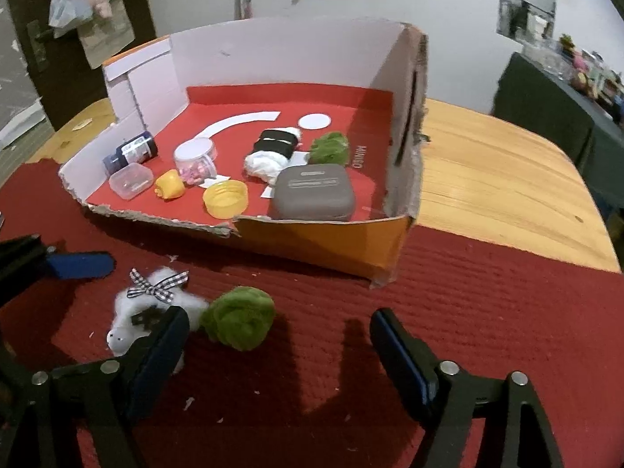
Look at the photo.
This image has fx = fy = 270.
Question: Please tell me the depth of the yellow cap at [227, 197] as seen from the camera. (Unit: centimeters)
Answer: About 18.3 cm

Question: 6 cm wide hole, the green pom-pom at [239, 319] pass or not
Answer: Yep

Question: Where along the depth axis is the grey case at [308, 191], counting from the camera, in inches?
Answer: About 6.1 in

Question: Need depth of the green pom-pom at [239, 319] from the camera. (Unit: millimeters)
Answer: About 112 mm

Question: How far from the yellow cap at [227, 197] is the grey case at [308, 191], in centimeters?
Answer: About 5.9 cm

